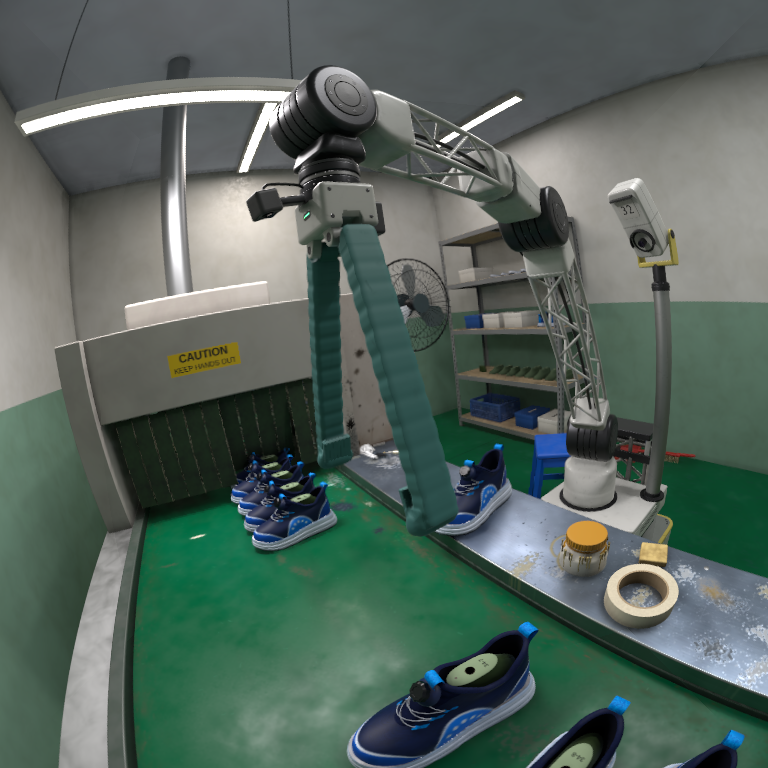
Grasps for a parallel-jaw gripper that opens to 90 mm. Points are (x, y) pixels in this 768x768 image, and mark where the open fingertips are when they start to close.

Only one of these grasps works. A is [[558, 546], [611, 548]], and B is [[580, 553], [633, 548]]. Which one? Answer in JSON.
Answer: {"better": "A", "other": "finger_hits_object"}

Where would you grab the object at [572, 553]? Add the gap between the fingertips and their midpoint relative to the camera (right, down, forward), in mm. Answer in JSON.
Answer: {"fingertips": [[557, 550], [611, 547]], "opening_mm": 90, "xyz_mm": [317, 261, 469]}

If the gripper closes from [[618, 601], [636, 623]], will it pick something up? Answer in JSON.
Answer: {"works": false, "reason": "too_narrow"}

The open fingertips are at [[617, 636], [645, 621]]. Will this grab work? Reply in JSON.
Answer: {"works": false, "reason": "finger_hits_object"}

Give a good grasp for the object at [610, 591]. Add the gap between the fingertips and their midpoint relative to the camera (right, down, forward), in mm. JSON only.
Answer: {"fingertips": [[655, 601], [680, 607]], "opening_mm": 42, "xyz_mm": [394, 307, 325]}

